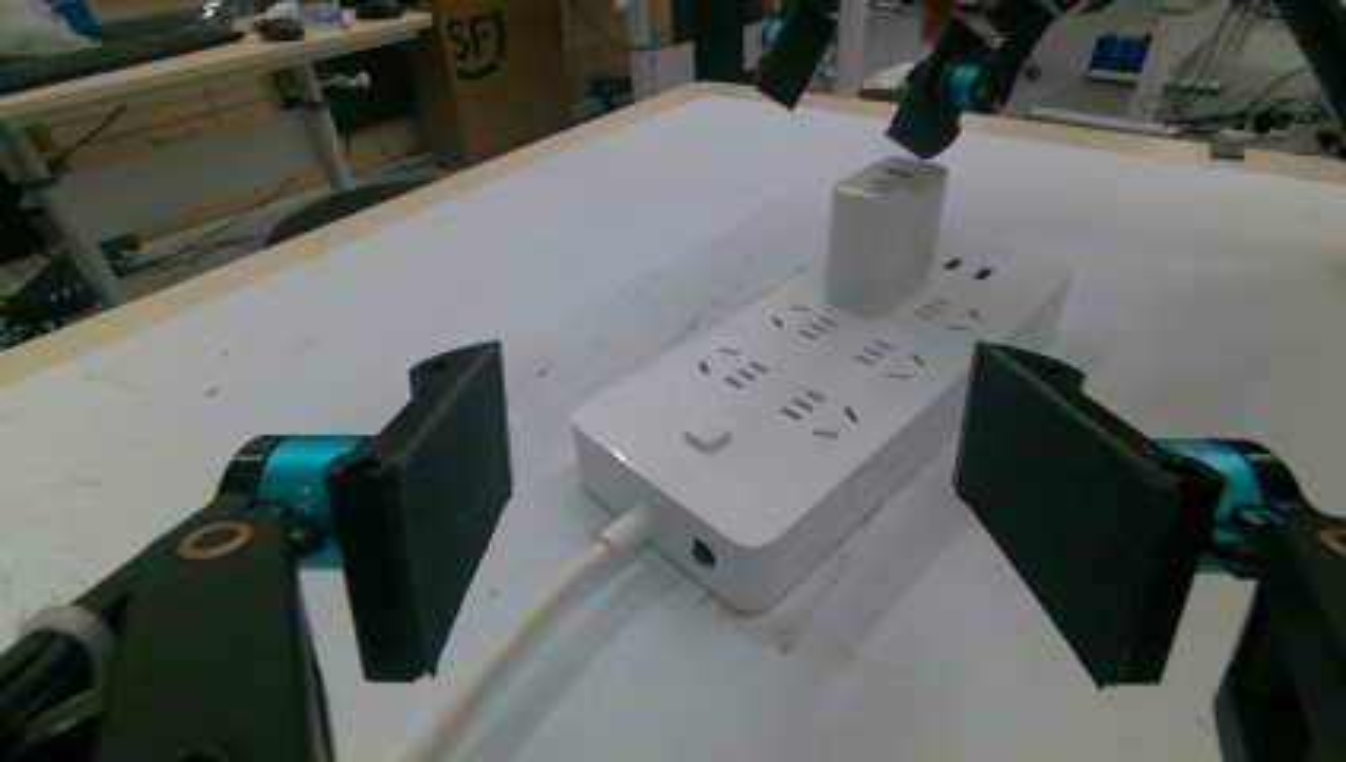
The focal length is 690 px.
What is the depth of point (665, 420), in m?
0.23
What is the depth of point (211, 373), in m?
0.32
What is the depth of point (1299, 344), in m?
0.30
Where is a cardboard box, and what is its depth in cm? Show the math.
Pixel: (487, 55)
Edge pixels: (418, 87), (566, 68)
Span in the image = √((566 - 418)² + (87 - 68)²) = 149 px
Physical span ≈ 55.8 cm
Distance = focal length × physical span / span in the image = 690 × 55.8 / 149 = 258.4 cm
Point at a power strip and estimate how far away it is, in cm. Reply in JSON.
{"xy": [763, 436], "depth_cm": 22.1}
